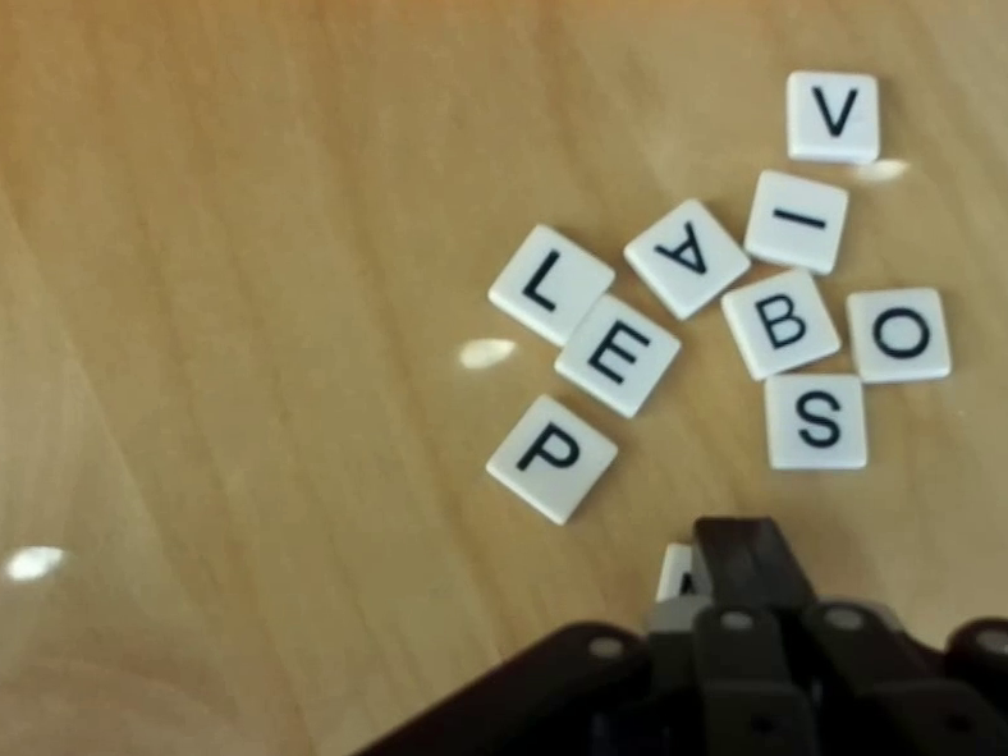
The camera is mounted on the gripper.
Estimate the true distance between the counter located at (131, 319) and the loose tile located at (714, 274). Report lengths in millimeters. 115 mm.
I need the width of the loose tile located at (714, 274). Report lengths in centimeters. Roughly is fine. 2 cm.
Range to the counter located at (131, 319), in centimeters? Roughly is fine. 18 cm.
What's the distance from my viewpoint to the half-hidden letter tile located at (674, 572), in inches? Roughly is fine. 7 in.
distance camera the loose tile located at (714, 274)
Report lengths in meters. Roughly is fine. 0.19 m.
